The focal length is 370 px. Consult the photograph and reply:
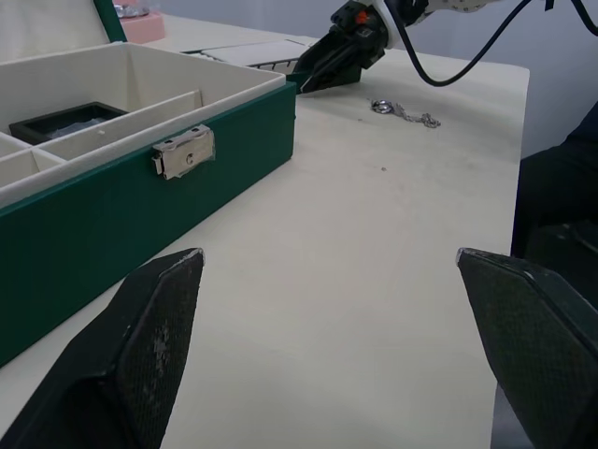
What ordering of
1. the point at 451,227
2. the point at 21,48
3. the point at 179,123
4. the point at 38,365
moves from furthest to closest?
the point at 21,48
the point at 451,227
the point at 179,123
the point at 38,365

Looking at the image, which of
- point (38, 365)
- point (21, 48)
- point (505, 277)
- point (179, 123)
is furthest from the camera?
point (21, 48)

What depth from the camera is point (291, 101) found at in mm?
261

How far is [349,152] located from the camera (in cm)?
30.0

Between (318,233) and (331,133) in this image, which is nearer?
(318,233)

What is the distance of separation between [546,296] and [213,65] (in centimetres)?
27.5

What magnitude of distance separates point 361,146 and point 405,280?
15.9cm

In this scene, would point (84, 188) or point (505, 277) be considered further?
point (84, 188)

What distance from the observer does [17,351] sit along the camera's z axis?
13.9 cm

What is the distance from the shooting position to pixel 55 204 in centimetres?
13.5

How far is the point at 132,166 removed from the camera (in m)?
0.16

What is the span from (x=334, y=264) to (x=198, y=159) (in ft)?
0.29

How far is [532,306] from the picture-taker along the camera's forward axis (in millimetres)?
69

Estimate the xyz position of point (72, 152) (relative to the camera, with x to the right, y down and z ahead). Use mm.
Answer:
(-137, -43, 219)

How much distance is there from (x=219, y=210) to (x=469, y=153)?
0.21m

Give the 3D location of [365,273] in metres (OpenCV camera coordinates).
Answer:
(0.033, 0.025, 0.185)

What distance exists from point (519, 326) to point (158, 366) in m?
0.07

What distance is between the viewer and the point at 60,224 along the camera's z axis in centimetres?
13.9

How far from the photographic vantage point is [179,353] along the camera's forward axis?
0.265 feet

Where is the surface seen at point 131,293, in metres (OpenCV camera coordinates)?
(-0.032, 0.013, 0.069)

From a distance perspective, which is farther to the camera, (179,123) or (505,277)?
(179,123)

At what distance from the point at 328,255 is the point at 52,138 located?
221mm

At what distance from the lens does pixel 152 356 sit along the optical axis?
0.216ft
